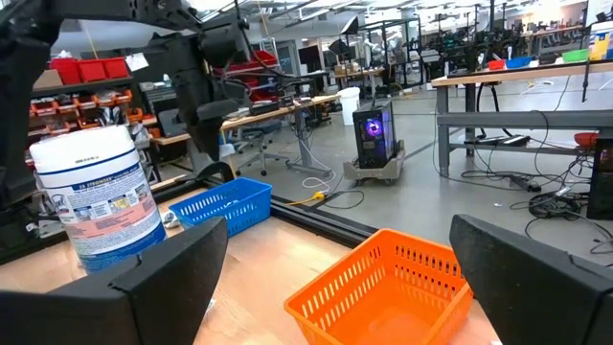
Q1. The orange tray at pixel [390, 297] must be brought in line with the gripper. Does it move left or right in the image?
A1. Left

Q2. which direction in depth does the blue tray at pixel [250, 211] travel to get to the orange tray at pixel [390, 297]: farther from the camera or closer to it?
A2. Closer

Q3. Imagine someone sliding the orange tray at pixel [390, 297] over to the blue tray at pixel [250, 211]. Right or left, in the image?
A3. Left

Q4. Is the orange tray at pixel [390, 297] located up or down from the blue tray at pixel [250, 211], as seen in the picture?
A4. Down

